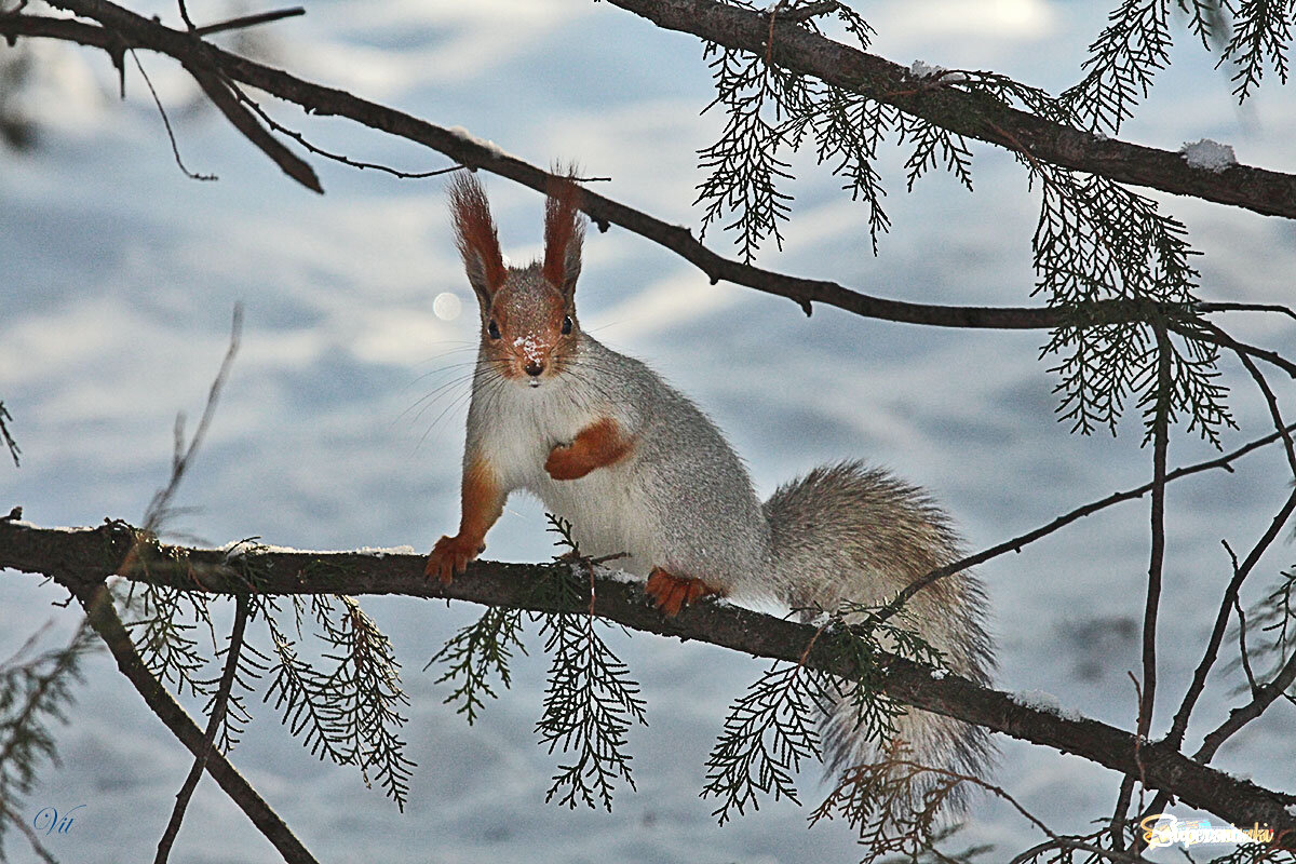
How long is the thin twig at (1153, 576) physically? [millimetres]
220
